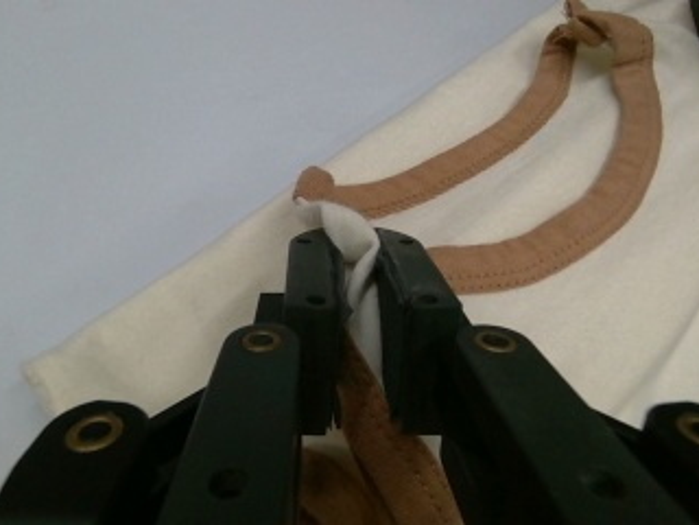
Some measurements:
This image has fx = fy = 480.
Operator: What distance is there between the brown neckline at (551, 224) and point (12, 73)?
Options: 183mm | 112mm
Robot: 183mm
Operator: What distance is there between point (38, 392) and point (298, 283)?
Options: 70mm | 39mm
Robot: 70mm
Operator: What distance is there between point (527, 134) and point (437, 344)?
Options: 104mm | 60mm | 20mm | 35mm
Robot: 104mm
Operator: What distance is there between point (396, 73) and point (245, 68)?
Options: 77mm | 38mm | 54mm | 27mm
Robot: 54mm
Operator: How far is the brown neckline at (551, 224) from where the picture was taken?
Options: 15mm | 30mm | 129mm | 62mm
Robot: 129mm
